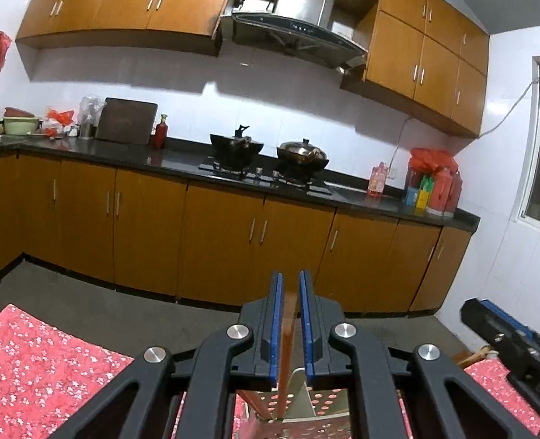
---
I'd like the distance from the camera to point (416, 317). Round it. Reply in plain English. Point (416, 317) sits about 1.8 m away.
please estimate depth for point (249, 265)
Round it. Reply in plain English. Somewhere near 1.4 m.
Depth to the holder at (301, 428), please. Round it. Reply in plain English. About 0.2 m.
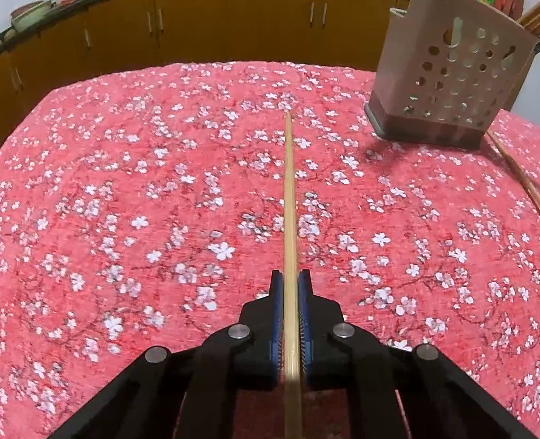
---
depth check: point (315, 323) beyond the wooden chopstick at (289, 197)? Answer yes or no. no
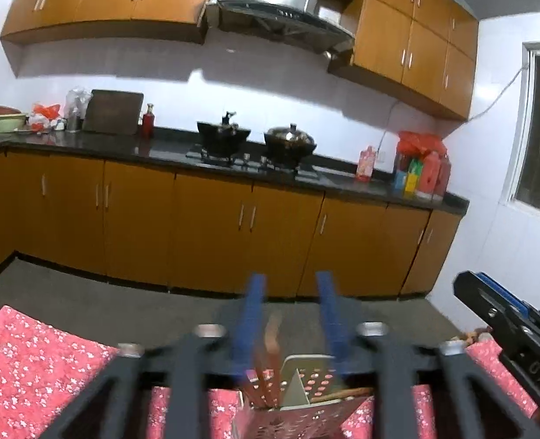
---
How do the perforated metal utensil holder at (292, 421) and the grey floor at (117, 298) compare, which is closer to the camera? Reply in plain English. The perforated metal utensil holder.
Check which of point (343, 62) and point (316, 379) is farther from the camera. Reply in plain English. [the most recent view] Farther: point (343, 62)
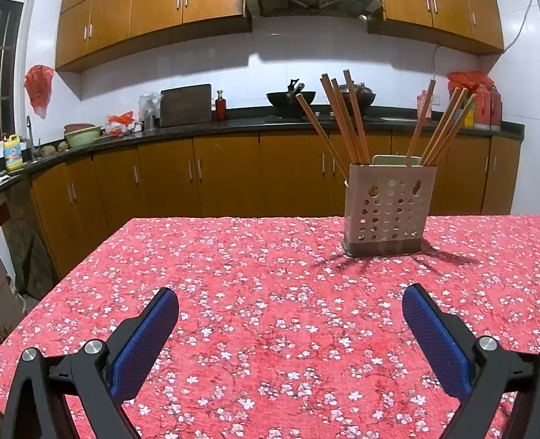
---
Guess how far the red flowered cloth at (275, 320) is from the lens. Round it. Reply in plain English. Close to 0.3 m.
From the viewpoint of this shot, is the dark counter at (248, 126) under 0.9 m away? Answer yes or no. no
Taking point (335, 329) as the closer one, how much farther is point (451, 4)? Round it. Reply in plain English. By about 0.9 m.
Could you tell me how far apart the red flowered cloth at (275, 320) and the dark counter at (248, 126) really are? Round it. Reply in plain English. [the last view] Looks like 1.3 m.
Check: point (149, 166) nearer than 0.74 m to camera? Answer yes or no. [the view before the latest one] no
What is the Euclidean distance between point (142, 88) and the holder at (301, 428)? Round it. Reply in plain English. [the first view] It comes to 2.0 m.
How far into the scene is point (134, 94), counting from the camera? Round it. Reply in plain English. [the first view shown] Point (134, 94) sits about 1.6 m away.
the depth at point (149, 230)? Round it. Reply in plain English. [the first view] 1.3 m, roughly.
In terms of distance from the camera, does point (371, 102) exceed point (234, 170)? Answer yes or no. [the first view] yes
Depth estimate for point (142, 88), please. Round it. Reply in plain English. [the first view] 1.6 m.
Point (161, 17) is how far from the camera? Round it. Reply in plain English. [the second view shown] Point (161, 17) sits about 0.9 m away.
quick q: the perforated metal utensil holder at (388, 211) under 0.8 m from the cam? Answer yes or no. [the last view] yes
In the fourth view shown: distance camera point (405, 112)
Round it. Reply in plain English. It's 1.8 m away.
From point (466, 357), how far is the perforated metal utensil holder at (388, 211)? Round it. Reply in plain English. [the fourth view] Around 0.3 m, point to point.
